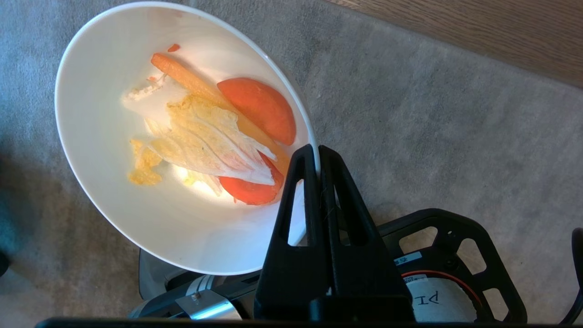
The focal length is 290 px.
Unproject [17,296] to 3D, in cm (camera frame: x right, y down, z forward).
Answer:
(-96.0, 45.4, 101.0)

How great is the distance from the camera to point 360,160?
761 millimetres

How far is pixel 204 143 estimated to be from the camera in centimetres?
14.5

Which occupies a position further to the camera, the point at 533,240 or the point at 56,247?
the point at 56,247

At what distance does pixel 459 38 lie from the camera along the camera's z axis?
25.57 inches

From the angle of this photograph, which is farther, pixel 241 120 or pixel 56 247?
pixel 56 247

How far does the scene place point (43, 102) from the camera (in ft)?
2.586

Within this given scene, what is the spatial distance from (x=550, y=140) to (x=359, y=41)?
511 millimetres

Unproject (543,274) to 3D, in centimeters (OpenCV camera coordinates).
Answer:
(67.5, 29.5, 78.0)

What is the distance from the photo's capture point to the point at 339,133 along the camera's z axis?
0.747 m

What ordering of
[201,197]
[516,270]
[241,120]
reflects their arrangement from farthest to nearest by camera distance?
[516,270] → [201,197] → [241,120]

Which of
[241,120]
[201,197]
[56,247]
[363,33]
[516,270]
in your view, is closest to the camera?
[241,120]

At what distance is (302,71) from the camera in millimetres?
713

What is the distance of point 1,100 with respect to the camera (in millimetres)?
798

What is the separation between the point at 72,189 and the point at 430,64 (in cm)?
103.5

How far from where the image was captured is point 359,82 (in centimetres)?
70.5

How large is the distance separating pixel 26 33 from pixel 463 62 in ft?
3.536

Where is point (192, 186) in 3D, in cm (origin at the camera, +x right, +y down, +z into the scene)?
(-5.8, 1.2, 16.9)

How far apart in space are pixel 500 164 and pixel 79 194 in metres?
1.163

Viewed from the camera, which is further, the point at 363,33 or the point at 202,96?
the point at 363,33

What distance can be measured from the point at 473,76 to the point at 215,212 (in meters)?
0.718

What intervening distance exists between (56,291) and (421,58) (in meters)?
1.333

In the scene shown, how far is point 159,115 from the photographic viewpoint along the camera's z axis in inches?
5.87
